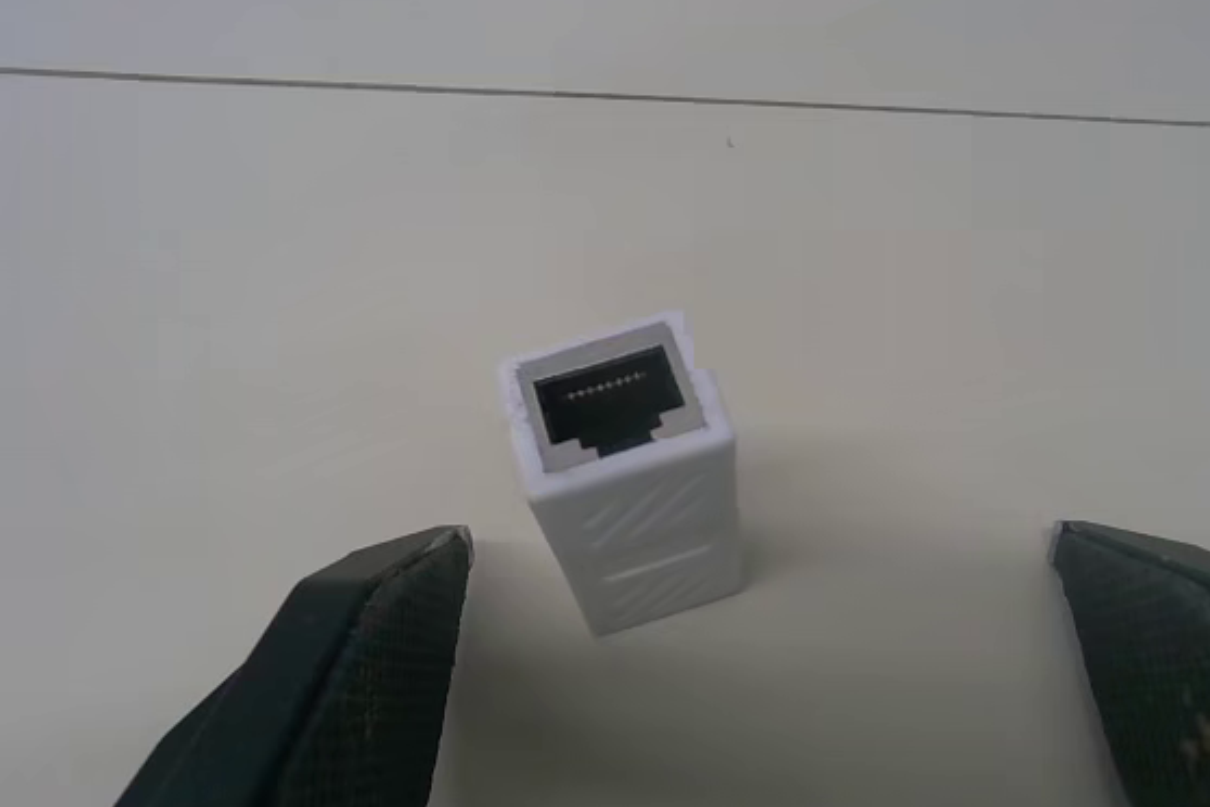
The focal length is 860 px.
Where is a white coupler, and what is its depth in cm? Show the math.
Pixel: (625, 476)
Opposite edges: (530, 507), (733, 444)
Size in the image = √((733 − 530)² + (507 − 444)²) = 213 px
Actual size ≈ 2.0 cm
Depth = focal length × actual size ÷ size in the image = 860 × 2.0 ÷ 213 = 8.1 cm
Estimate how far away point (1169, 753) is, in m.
0.07
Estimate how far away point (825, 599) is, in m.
0.10
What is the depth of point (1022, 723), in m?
0.10
